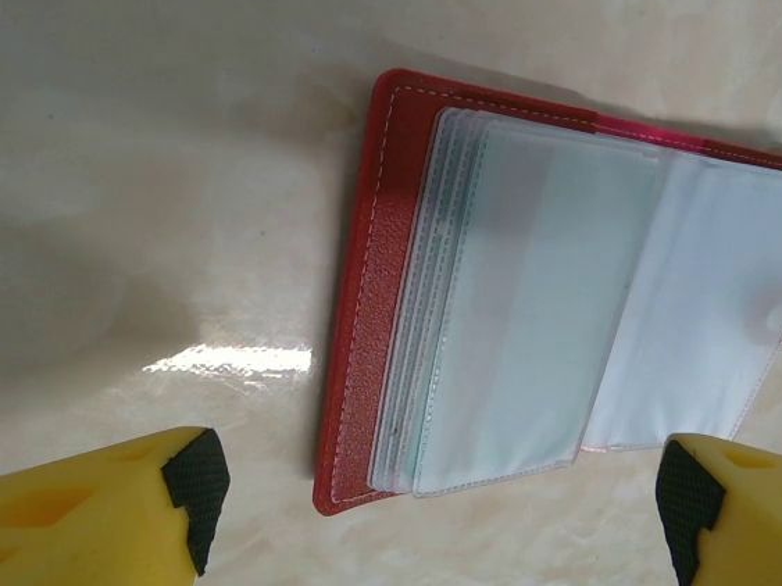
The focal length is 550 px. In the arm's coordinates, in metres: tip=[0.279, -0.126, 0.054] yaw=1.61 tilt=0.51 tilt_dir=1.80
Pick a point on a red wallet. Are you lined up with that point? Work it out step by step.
Red wallet: at (354, 336)
Going straight down, the gripper lands at: (363, 361)
Gap right in the picture: about -0.002 m
Gap up in the picture: about 0.006 m
Picture right, in the arm's axes = (cos(yaw), sin(yaw)) = (cos(1.61), sin(1.61)) = (-0.039, 0.999)
Picture up, in the arm's axes = (-sin(yaw), cos(yaw)) = (-0.999, -0.039)
Move = gap right * picture right + gap up * picture up = -0.002 * (-0.039, 0.999) + 0.006 * (-0.999, -0.039) = (-0.006, -0.002) m
Target = tip + move = (0.279, -0.126) + (-0.006, -0.002) = (0.273, -0.128) m
Length of the move = sqrt((-0.006)^2 + (-0.002)^2) = 0.006 m
Lined up (within 0.02 m)? 0.006 < 0.02, so yes
